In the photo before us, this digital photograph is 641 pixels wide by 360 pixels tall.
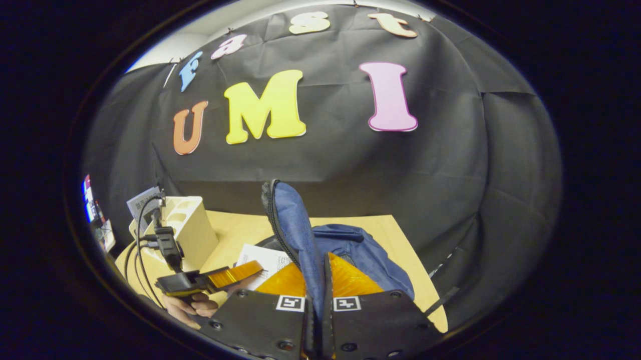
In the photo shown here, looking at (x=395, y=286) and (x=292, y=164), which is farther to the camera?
(x=292, y=164)

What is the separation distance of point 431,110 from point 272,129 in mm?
568

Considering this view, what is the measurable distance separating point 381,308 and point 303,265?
6.9 cm

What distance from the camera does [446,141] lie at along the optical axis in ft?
1.34

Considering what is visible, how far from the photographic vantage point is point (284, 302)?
2.61 inches

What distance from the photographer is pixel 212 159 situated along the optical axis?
0.62m

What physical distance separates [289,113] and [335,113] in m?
0.16

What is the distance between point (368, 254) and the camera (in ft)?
1.20

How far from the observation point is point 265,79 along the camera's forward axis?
18.18 inches

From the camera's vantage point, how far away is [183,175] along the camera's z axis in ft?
2.19

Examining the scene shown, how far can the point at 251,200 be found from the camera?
653 millimetres

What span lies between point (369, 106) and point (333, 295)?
0.54 meters

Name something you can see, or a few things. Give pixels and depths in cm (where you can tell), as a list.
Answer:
- schoolbag (365,250): 38.4 cm
- white book (263,259)
- bookshelf (188,227): 33.0 cm

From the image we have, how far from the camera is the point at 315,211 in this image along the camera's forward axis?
63.6 centimetres

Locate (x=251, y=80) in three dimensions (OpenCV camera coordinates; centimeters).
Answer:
(-26.8, -53.1, 47.0)

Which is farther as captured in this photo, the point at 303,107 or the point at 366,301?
the point at 303,107

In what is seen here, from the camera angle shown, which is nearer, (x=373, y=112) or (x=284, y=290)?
(x=284, y=290)

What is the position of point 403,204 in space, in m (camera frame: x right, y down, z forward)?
(0.323, 0.039, 0.553)
